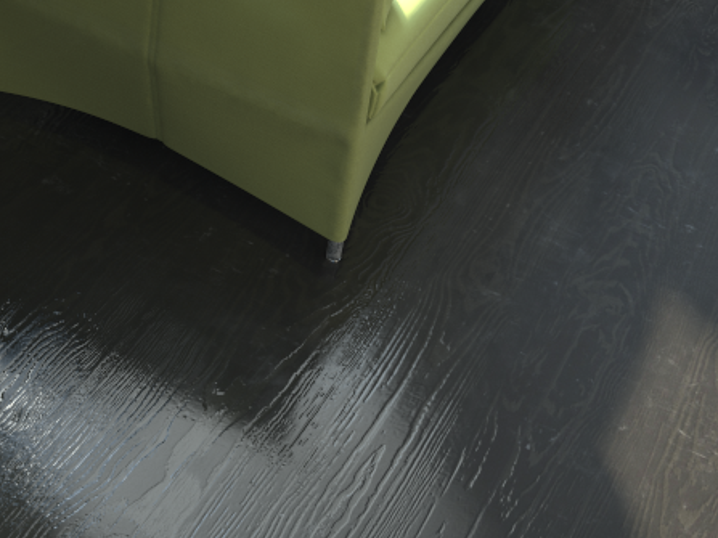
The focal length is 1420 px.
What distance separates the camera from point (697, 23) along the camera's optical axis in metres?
3.79

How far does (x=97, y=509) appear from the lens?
2280 millimetres

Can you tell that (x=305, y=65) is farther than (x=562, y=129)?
No

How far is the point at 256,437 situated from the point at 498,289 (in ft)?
2.12

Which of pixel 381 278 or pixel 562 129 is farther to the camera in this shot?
pixel 562 129

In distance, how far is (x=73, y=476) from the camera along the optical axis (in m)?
2.32

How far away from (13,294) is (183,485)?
1.68ft

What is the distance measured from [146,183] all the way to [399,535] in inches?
37.2

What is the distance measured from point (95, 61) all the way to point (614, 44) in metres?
1.43

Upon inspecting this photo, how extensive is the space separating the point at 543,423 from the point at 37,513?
2.94 ft

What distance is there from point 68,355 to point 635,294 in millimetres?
1138

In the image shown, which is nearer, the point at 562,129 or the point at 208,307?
the point at 208,307

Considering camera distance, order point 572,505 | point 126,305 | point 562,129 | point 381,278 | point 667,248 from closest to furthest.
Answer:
1. point 572,505
2. point 126,305
3. point 381,278
4. point 667,248
5. point 562,129

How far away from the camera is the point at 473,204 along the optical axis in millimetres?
3022

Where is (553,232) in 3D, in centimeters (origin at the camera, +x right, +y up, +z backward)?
(41, 8, -300)

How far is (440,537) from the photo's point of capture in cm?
235

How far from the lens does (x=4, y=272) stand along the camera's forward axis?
2630 mm

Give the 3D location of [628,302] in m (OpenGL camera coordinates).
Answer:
(0.55, -0.07, -2.88)

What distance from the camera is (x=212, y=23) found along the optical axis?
8.58 feet

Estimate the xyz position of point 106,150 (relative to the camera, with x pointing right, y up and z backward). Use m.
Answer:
(-0.50, 0.24, -2.94)

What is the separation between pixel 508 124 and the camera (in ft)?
10.7

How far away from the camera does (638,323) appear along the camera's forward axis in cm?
283

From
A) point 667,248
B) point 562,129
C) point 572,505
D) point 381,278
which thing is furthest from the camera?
point 562,129
